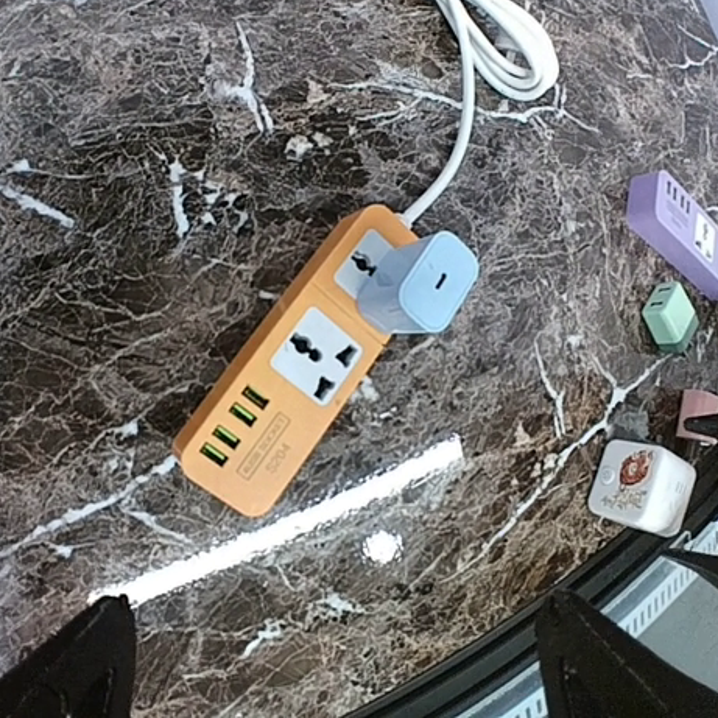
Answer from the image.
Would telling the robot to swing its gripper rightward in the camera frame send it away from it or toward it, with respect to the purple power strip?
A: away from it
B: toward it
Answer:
B: toward it
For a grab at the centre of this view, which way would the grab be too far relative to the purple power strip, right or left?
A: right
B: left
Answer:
B: left
